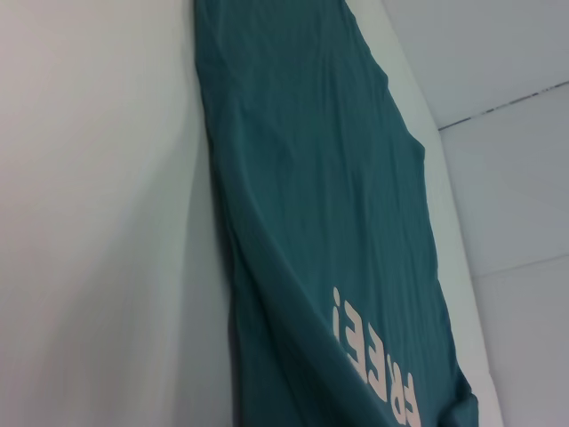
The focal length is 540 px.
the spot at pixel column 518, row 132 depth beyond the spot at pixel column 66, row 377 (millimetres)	980
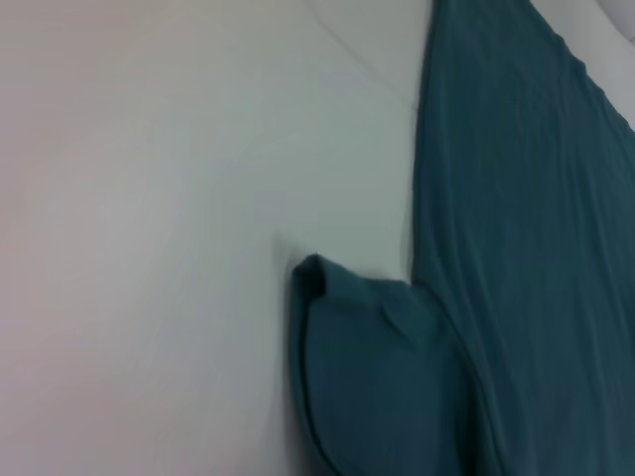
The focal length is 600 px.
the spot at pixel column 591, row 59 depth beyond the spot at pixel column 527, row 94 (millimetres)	207
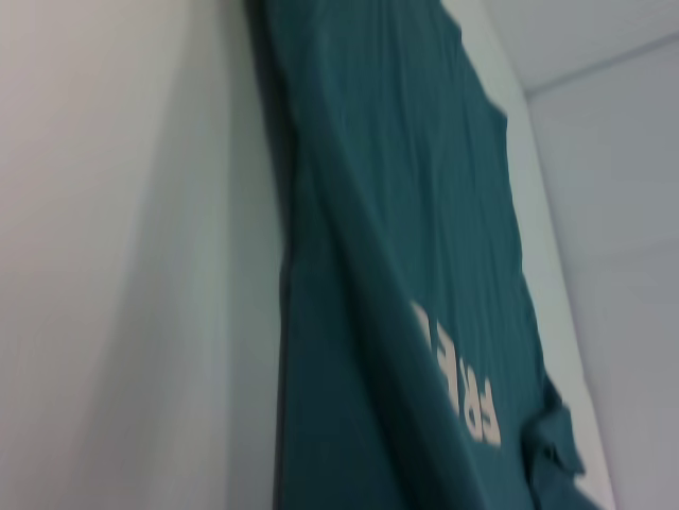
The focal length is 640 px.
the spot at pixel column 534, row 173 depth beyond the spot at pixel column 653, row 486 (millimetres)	201
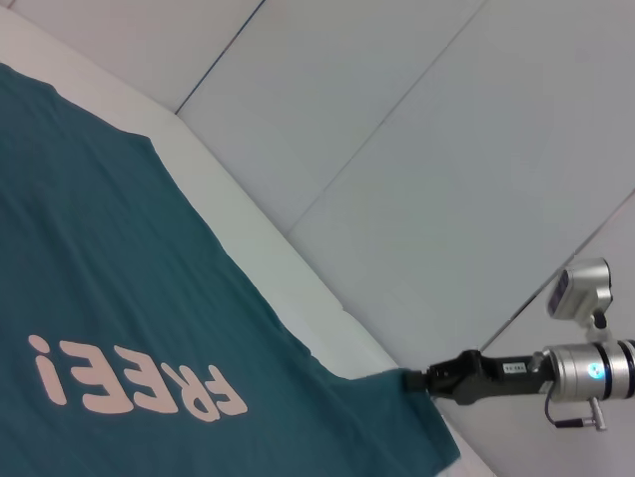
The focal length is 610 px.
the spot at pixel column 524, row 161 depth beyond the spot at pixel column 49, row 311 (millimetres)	544
